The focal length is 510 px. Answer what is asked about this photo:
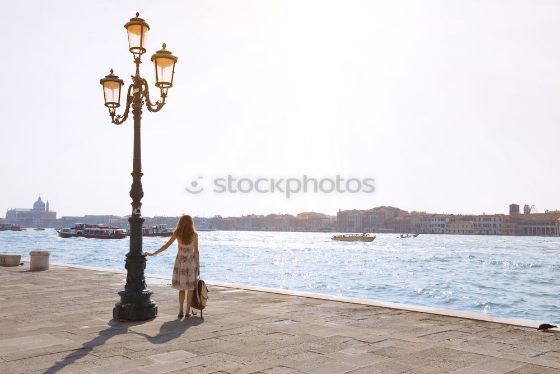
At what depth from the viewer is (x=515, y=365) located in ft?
15.3

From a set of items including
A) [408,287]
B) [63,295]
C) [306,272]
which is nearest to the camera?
[63,295]

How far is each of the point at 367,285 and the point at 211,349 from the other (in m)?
21.9

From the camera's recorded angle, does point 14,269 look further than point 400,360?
Yes

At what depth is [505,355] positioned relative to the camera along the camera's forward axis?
509 cm

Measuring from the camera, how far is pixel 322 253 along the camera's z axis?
61906mm

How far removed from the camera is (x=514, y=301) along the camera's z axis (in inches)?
869

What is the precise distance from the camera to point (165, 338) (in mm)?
5758

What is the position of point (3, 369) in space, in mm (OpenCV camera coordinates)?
(-2442, 1610, 4500)

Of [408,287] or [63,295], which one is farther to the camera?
[408,287]

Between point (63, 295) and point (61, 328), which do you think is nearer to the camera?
point (61, 328)

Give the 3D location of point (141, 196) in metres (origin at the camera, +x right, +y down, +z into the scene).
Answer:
(-2.00, 0.14, 7.40)

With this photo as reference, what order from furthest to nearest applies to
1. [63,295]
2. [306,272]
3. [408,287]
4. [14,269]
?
1. [306,272]
2. [408,287]
3. [14,269]
4. [63,295]

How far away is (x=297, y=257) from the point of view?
175 ft

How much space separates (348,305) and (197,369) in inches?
167

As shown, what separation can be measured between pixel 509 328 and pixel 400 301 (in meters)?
14.5

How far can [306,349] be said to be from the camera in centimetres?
530

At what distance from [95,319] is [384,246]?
7521cm

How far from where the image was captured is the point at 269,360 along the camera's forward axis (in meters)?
4.86

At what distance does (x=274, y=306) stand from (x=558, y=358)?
164 inches

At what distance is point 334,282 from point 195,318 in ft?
70.7

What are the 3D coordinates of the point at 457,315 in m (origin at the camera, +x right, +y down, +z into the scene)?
(2.52, 1.83, 7.25)

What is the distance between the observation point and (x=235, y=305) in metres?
8.26
